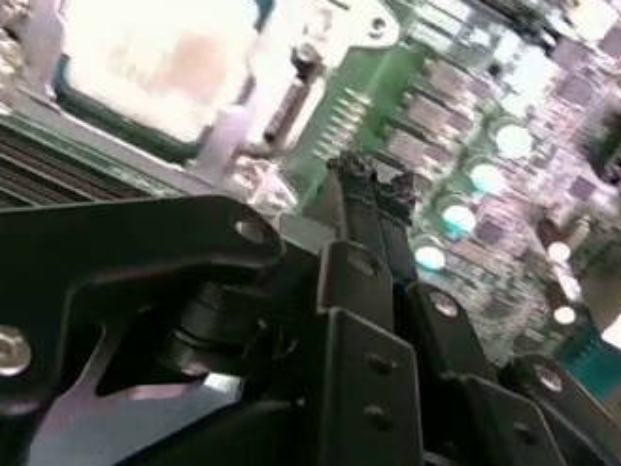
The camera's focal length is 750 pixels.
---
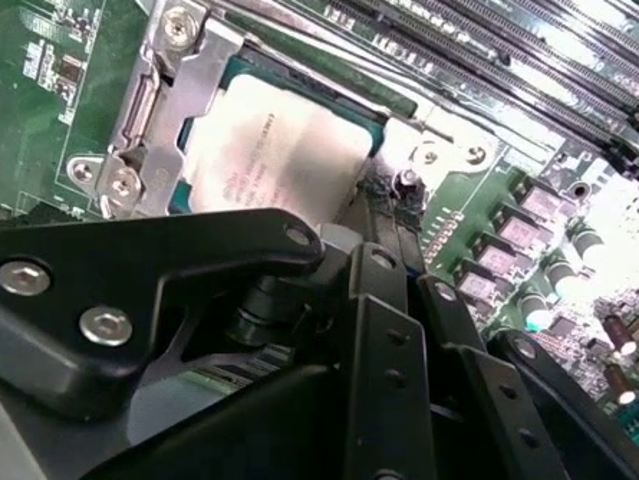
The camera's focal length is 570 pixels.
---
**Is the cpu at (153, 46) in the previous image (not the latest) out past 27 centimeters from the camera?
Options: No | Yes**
No

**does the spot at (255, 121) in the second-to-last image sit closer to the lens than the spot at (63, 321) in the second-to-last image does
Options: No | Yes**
No

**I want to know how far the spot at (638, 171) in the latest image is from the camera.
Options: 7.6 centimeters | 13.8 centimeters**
13.8 centimeters

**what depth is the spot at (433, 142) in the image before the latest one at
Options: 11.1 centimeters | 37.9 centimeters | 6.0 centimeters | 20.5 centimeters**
20.5 centimeters

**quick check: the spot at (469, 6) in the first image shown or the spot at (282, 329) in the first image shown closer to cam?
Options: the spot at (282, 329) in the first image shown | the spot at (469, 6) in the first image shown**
the spot at (282, 329) in the first image shown

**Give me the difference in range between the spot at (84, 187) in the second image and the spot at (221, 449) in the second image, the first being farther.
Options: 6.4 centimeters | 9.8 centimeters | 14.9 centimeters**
9.8 centimeters

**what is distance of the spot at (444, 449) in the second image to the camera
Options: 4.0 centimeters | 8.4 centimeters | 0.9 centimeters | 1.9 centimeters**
8.4 centimeters

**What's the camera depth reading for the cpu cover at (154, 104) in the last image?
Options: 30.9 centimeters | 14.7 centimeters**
14.7 centimeters

